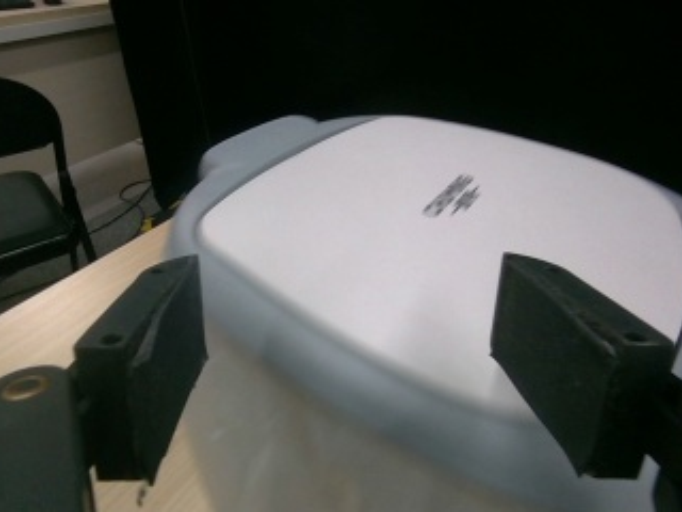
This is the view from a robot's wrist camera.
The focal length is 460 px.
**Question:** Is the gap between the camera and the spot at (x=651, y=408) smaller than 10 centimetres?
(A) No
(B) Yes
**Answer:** (B)

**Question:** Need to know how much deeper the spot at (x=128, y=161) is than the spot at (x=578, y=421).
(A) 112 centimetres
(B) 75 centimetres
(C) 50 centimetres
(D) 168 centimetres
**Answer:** (D)

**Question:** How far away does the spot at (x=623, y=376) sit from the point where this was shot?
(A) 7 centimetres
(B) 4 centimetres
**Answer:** (A)

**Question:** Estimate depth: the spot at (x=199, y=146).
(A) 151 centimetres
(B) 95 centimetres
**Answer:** (A)

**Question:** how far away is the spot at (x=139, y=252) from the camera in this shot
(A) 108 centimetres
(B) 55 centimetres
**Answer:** (B)

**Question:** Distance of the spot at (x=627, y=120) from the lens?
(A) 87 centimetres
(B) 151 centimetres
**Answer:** (A)

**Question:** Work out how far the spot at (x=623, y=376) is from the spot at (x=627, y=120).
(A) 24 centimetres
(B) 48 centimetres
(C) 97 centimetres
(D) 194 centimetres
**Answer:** (C)

